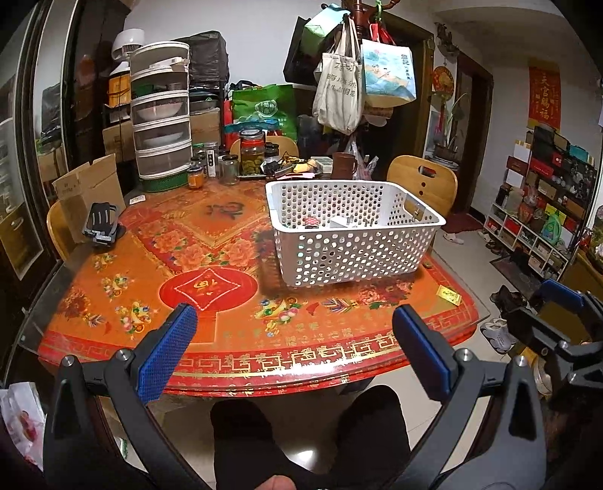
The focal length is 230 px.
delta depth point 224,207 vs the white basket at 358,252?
0.319 m
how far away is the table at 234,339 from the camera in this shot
0.305 m
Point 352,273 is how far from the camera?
0.384 m
